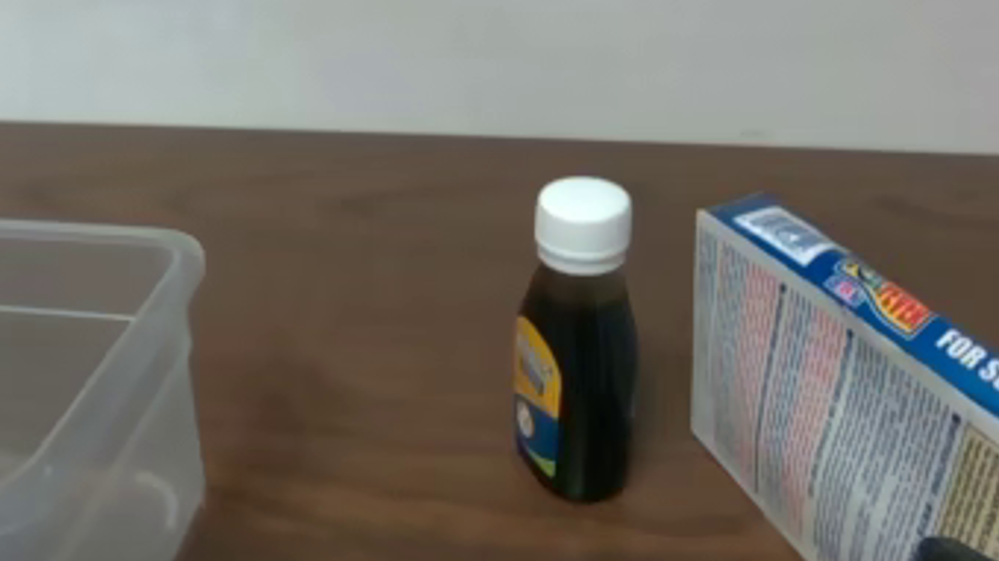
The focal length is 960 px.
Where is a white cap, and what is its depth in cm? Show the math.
Position in the image: (583, 218)
Edge pixels: (583, 177), (583, 274)
Size in the image = 274 − 177 = 97 px
True size ≈ 3.1 cm
Distance from the camera = focal length × true size / size in the image = 960 × 3.1 / 97 = 30.7 cm
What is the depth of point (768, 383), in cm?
30.3
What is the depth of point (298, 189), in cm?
55.9
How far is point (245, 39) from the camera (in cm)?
61.0
